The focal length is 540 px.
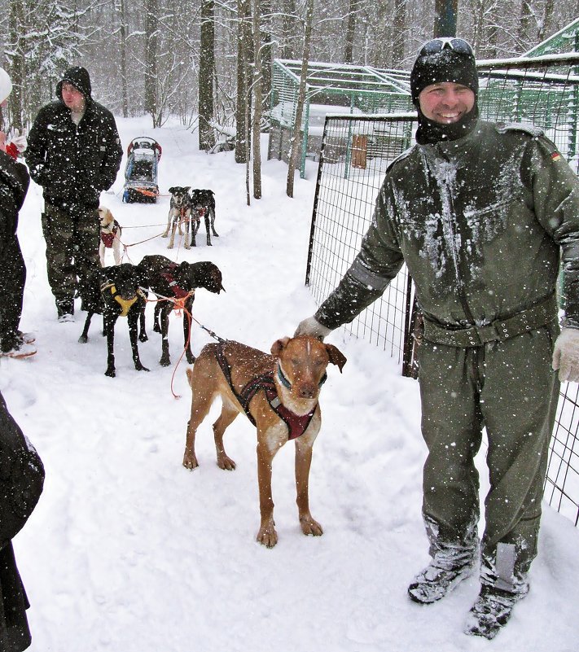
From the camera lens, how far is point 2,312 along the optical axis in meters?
5.09

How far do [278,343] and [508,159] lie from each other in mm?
1442

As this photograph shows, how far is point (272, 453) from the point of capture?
3188mm

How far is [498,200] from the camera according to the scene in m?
2.13

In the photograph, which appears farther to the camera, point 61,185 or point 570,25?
point 570,25

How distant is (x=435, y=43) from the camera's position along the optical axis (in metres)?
2.26

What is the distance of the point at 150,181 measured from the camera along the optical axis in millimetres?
15141

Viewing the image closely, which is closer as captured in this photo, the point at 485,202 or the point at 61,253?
the point at 485,202

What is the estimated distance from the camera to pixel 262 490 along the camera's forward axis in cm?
324

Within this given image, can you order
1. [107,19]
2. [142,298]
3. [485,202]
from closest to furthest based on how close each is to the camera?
[485,202], [142,298], [107,19]

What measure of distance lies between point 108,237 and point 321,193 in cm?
361

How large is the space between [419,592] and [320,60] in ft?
128

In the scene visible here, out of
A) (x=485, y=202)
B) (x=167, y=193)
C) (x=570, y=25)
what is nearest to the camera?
(x=485, y=202)

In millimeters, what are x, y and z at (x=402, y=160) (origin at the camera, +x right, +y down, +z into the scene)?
(506, -739, 2432)

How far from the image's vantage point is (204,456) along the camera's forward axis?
4.18 metres

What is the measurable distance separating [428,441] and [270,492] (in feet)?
3.58

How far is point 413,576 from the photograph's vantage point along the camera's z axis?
2842 millimetres

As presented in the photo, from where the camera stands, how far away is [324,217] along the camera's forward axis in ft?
25.7

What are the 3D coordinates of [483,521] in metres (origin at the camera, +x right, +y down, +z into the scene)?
(1.08, 1.09, 3.04)

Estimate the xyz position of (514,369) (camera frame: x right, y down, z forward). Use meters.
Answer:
(0.91, 0.18, 2.20)

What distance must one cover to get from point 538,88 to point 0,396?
5.08m

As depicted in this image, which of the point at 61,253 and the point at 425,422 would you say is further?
the point at 61,253

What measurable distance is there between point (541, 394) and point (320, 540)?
5.57 ft
